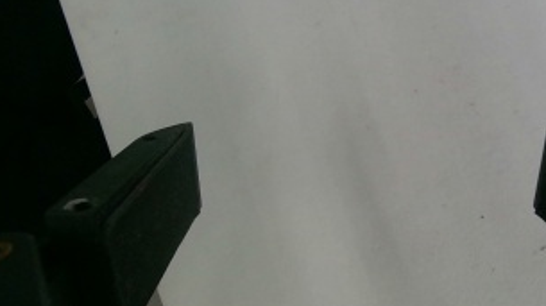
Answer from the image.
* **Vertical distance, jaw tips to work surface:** 0.105 m
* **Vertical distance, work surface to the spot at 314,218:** 0.000 m
